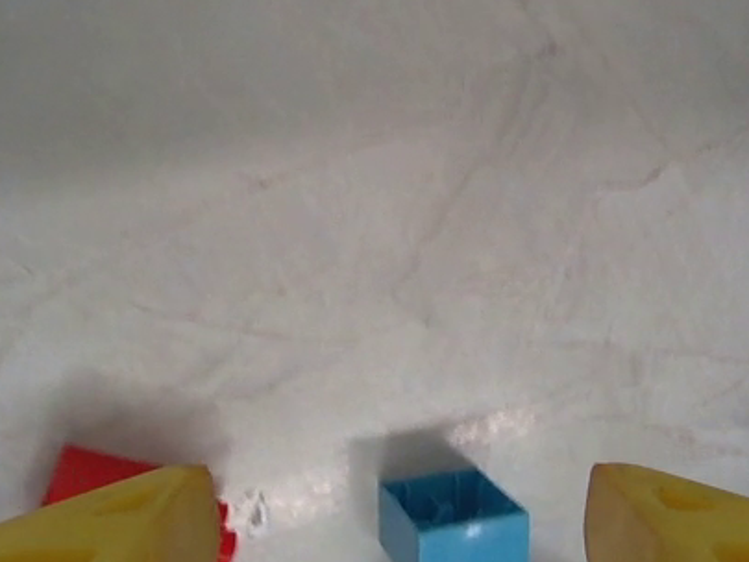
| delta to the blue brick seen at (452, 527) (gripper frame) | 0.014 metres right, 0.078 metres down, 0.066 metres forward |
